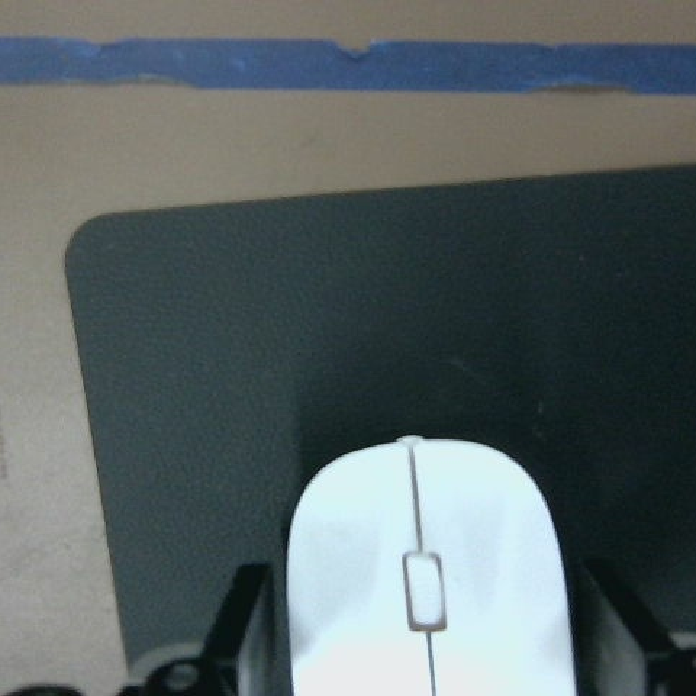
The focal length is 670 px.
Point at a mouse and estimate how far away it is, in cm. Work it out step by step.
Position in the image: (425, 580)
Edge pixels: (287, 566), (561, 566)
Apparent size = 561 − 287 = 274 px
Physical size ≈ 5.5 cm
Distance from the camera = focal length × physical size ÷ apparent size = 670 × 5.5 ÷ 274 = 13.4 cm
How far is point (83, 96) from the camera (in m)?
0.142
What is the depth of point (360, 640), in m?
0.136
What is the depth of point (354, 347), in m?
0.149
